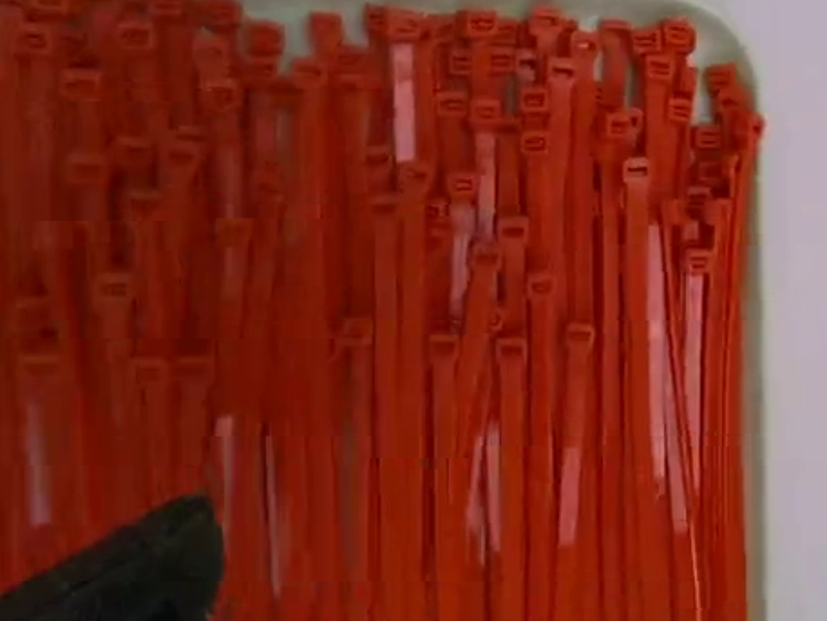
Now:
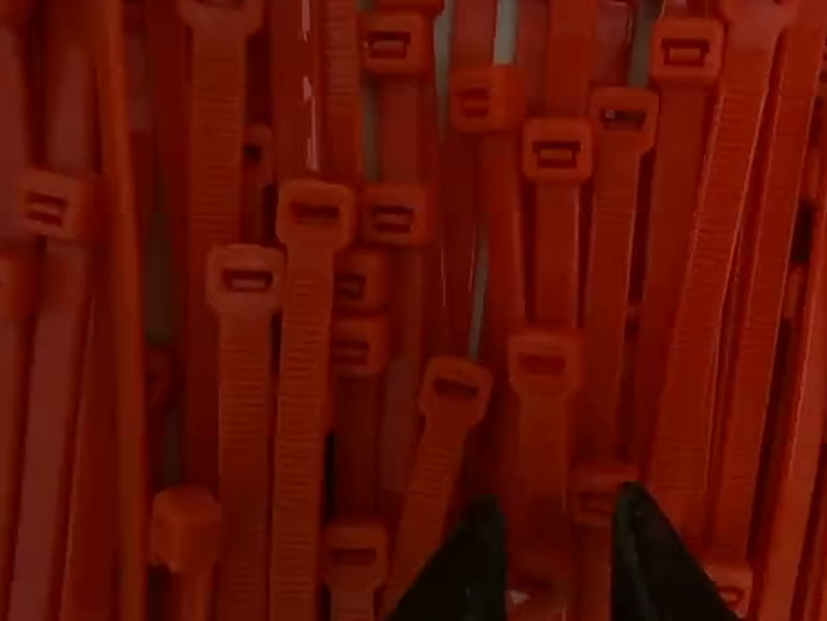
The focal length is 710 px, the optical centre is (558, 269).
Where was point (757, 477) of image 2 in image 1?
[591, 293]
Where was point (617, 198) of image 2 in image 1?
[512, 166]
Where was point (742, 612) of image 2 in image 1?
on the gripper
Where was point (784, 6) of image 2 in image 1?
[573, 78]
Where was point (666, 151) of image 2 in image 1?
[531, 143]
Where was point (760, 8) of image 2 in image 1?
[563, 79]
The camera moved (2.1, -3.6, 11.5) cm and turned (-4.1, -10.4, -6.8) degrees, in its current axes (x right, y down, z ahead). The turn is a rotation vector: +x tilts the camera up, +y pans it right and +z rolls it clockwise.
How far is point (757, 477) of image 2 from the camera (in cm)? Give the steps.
In image 1: (591, 293)
Lens distortion: small
With the camera's turn undone = (591, 293) rotated by (4.1, 10.4, 6.8) degrees = (722, 254)
Parallax in y = 254 − 477 = -223 px
Pixels from centre = 254 − 269 = -15 px
Depth = (focal length × move down − pixels from centre × move ahead) / parallax = (710 × (-3.6) − (-15) × 11.5) / (-223) = (-2556 − (-172.5)) / (-223) = -2383.5 / (-223) = 10.7 cm
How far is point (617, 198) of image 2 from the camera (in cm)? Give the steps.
In image 1: (512, 166)
Lens distortion: small
With the camera's turn undone = (512, 166) rotated by (4.1, 10.4, 6.8) degrees = (657, 116)
Parallax in y = 116 − 198 = -82 px
Pixels from centre = 116 − 269 = -153 px
Depth = (focal length × move down − pixels from centre × move ahead) / parallax = (710 × (-3.6) − (-153) × 11.5) / (-82) = (-2556 − (-1759.5)) / (-82) = -796.5 / (-82) = 9.7 cm
